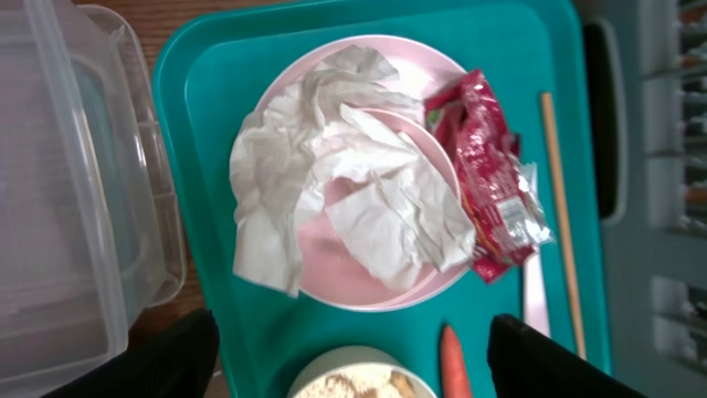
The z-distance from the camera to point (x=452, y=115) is 239 mm.
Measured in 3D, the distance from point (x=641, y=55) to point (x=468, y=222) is 166 mm.
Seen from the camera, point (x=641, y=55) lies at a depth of 234 mm.
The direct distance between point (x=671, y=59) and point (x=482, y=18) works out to 120 mm.
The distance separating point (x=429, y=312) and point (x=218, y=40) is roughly 248 mm.
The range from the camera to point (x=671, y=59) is 220 mm.
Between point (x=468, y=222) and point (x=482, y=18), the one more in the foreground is point (x=468, y=222).
